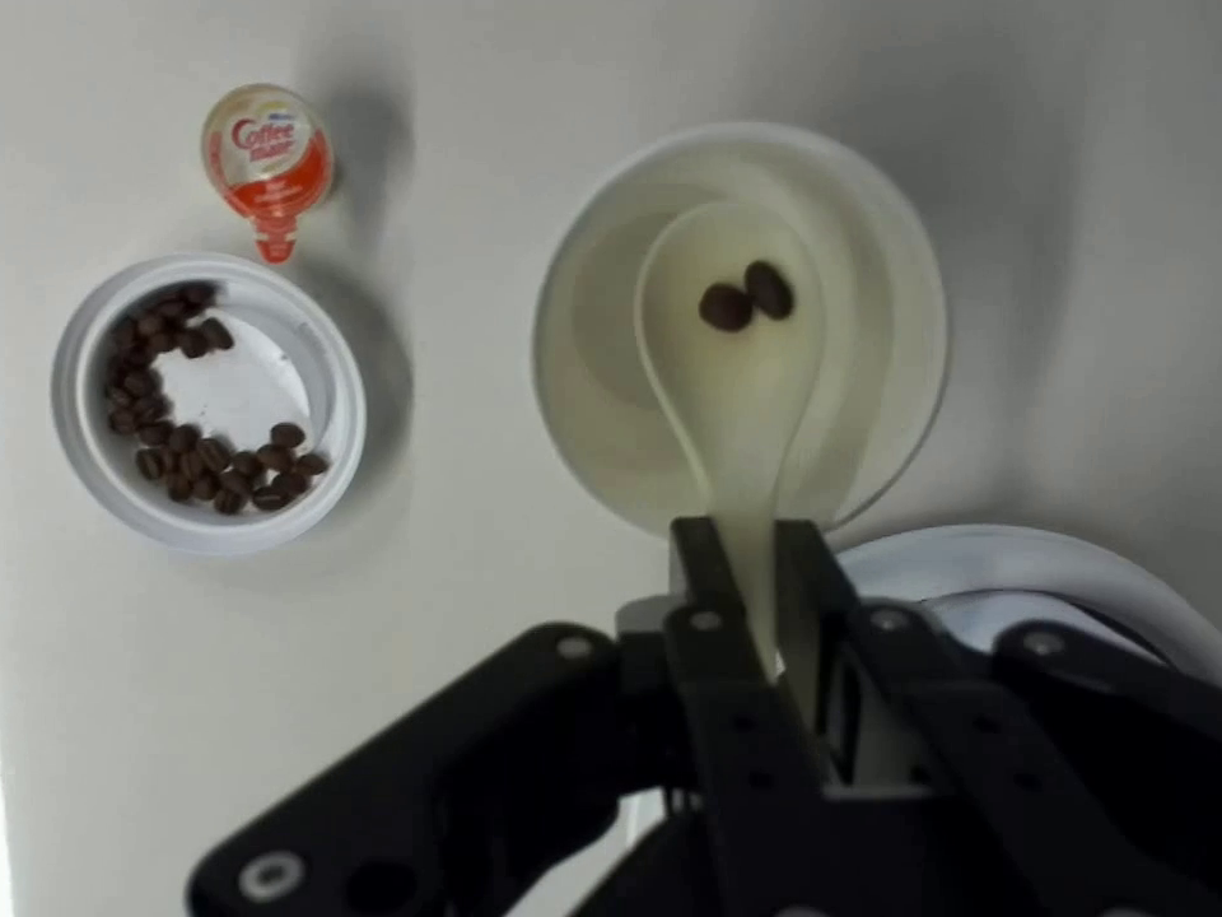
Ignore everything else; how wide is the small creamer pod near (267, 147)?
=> 1.3 inches.
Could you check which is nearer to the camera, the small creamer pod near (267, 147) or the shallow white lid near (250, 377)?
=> The small creamer pod.
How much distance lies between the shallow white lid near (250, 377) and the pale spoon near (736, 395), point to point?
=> 7.0 inches.
